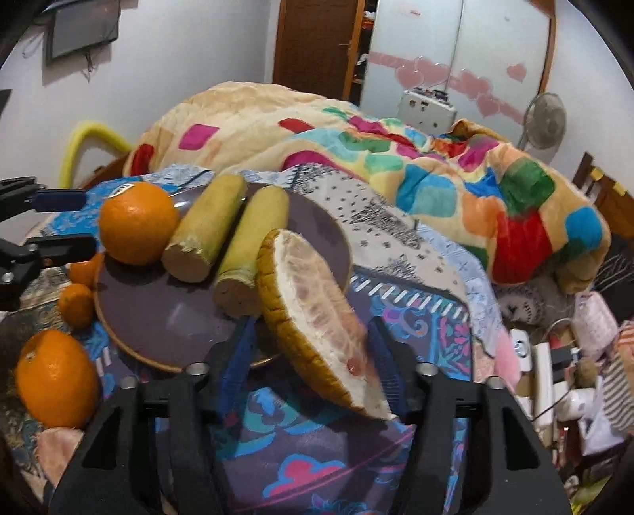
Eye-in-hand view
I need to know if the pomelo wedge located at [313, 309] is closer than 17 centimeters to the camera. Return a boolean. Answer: true
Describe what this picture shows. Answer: A gripper reaches toward a cut citrus wedge by a dark plate with fruit and two greenish-yellow cylindrical pieces, on a patterned cloth in a bedroom with a colourful blanket behind.
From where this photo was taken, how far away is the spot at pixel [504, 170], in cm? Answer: 42.7 centimeters
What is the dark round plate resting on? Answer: The plate is resting on a patterned blue cloth.
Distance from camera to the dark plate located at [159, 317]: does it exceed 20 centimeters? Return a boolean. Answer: false
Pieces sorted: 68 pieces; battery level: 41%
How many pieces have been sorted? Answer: 68 pieces
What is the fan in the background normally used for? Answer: It is used to blow air around and cool a room.
